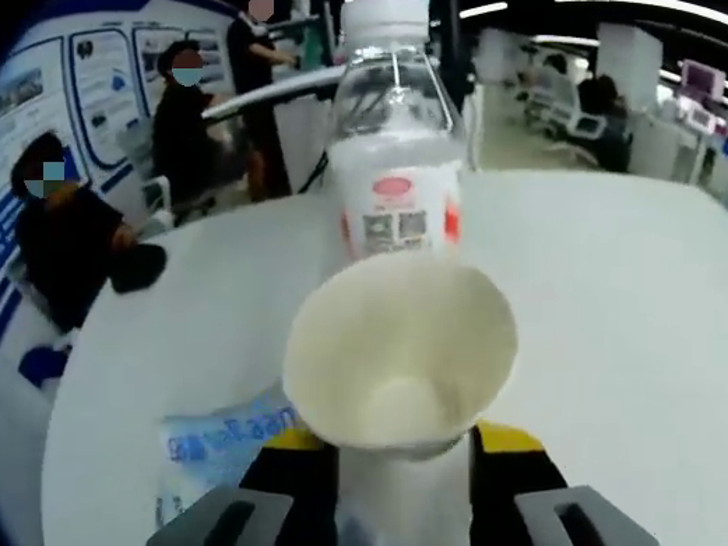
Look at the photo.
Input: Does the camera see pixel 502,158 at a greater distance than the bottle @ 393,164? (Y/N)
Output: Y
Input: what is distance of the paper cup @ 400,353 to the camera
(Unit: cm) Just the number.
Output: 11.7
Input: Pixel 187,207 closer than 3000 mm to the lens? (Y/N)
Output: Y
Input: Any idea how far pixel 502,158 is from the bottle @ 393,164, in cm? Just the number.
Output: 276.6
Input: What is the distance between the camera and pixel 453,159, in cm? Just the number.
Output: 10.3
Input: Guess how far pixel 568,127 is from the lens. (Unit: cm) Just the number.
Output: 202.6
